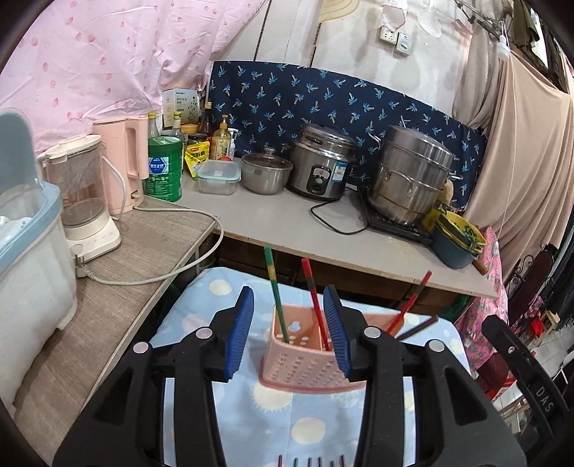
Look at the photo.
Question: The holder at 309,350 — depth? Measure in mm.
Answer: 212 mm or so.

Question: I'd like to know how much farther the surface at 316,178 is than the blue dotted cloth at 273,406 from where the camera is. Measure in mm.
Answer: 504 mm farther.

Question: i need the depth for the surface at 299,216
Measure in mm.
Answer: I'd estimate 696 mm.

Question: Give the depth of the surface at 461,308 relative to the camera. Measure in mm.
Answer: The surface at 461,308 sits about 715 mm away.

Question: In this photo, does the surface at 316,305 lie less than 500 mm from the point the shot was taken from? True or false?
Answer: True.

